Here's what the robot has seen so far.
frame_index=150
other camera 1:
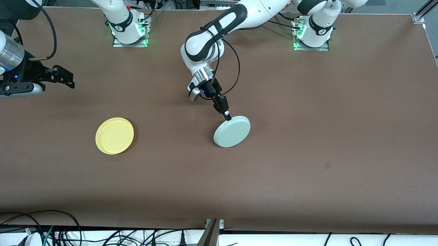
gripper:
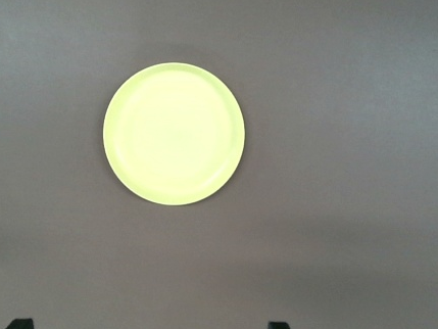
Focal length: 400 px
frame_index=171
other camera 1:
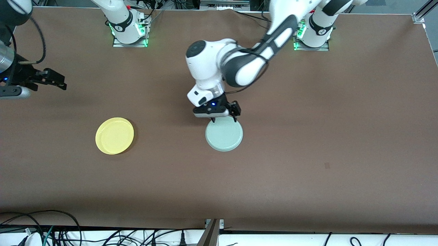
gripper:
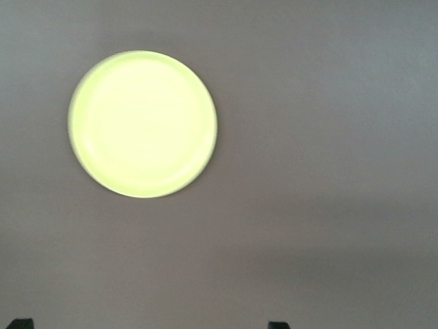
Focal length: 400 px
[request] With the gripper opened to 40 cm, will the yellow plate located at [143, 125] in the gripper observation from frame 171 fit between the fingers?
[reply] Yes
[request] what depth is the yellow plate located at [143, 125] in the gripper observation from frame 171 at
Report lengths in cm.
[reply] About 51.5 cm
